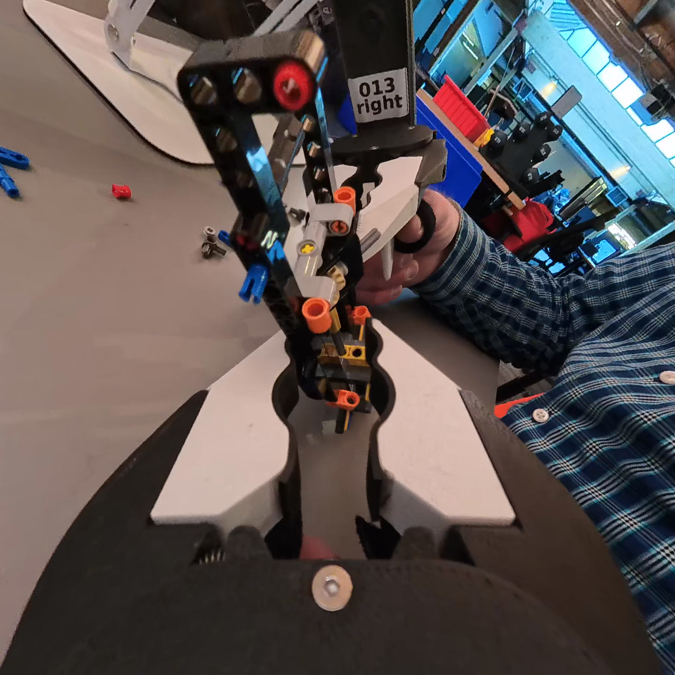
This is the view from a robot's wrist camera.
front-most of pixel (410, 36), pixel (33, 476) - Pixel (33, 476).
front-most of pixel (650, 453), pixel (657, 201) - Pixel (650, 453).
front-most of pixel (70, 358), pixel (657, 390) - Pixel (70, 358).
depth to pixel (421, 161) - 8.0 inches.
